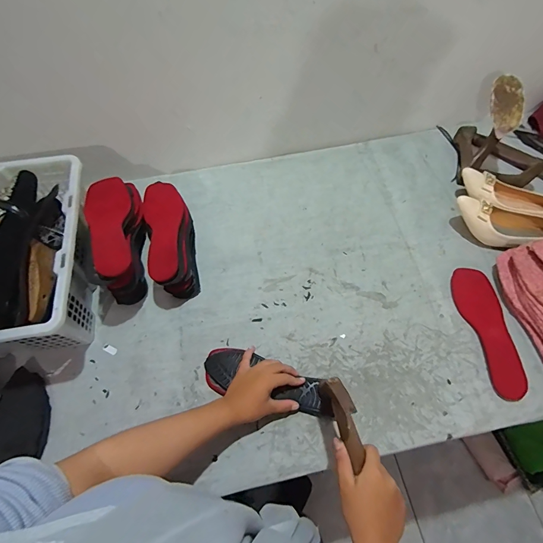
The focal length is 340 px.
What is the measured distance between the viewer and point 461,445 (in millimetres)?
1238

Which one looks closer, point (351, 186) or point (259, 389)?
point (259, 389)

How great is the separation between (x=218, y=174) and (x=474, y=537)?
1.41m

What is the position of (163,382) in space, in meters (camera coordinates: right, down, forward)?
(-0.191, 0.197, 0.599)

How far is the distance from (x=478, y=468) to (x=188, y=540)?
135.2 centimetres

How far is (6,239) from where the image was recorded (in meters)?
0.48

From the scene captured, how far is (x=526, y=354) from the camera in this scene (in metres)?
0.63

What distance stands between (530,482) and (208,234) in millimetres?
1369

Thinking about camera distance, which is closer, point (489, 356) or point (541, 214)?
point (489, 356)

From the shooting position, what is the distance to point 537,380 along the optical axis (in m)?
0.60

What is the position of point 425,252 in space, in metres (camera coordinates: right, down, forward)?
(0.331, -0.041, 0.723)

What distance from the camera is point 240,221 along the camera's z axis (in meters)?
0.77

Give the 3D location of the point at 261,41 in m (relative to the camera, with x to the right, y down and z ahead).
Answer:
(-0.018, -0.423, 0.621)

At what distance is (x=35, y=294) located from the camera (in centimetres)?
50.2

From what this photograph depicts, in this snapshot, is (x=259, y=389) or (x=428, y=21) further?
(x=428, y=21)

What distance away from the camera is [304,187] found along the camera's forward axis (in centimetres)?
81.7

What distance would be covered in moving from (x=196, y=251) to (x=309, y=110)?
0.40 meters

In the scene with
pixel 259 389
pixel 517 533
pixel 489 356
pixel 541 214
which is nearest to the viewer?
pixel 259 389

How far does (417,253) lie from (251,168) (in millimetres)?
443

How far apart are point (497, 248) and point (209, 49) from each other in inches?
27.35

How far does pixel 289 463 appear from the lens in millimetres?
540

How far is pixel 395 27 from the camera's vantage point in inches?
24.87

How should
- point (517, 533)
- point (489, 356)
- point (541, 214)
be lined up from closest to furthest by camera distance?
point (489, 356) → point (541, 214) → point (517, 533)
